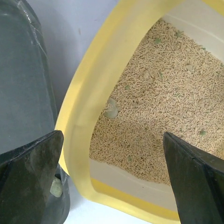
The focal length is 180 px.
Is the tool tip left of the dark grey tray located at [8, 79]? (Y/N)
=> N
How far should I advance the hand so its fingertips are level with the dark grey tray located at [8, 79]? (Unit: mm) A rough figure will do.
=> 125 millimeters
